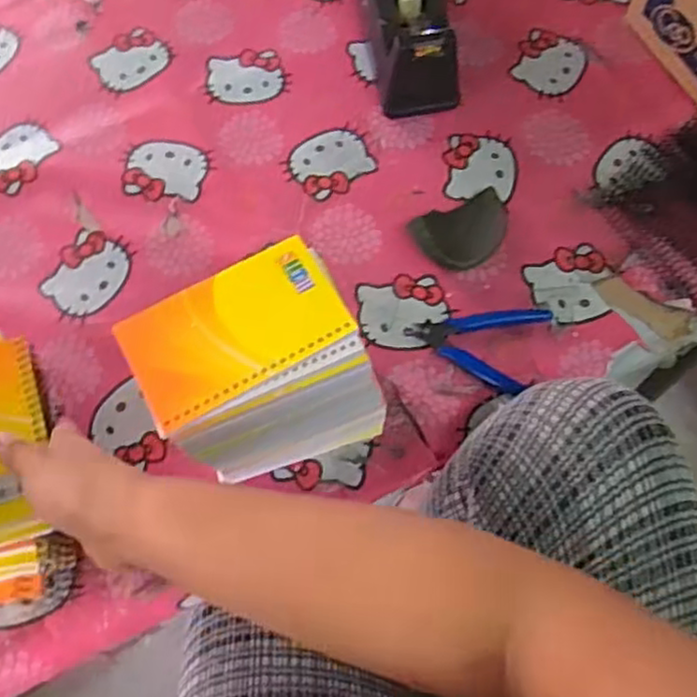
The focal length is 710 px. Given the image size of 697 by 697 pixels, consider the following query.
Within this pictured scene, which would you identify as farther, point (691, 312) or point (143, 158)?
point (143, 158)

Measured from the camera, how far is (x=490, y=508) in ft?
1.586

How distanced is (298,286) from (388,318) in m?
0.192

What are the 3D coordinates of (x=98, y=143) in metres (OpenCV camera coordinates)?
(-0.251, -0.206, 0.701)

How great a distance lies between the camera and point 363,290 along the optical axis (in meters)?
0.633

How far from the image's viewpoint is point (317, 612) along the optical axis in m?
0.363

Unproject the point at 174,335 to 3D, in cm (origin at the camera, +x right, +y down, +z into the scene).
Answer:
(-10.6, -0.8, 43.1)

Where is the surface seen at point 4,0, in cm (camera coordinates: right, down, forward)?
(-38.9, -39.3, 77.9)

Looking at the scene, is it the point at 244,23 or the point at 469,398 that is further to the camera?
the point at 244,23

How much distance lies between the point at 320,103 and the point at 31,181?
0.296m

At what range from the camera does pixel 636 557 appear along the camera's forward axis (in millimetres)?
442

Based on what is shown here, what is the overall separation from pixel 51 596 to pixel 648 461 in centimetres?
43.9

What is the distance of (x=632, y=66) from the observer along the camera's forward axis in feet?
2.321

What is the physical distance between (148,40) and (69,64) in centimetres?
8.6

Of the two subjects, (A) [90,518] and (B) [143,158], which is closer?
(A) [90,518]

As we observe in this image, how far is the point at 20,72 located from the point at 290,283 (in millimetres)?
496

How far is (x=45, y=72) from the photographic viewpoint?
2.408ft

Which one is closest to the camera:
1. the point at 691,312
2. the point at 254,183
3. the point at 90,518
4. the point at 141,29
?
the point at 90,518

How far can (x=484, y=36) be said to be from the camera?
738 millimetres

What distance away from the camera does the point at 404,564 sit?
35.1 centimetres

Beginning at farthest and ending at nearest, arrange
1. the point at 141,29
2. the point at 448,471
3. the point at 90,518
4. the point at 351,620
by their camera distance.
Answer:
the point at 141,29
the point at 448,471
the point at 90,518
the point at 351,620

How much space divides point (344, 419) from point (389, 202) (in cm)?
25.0

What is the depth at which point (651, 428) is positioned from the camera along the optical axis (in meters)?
0.471
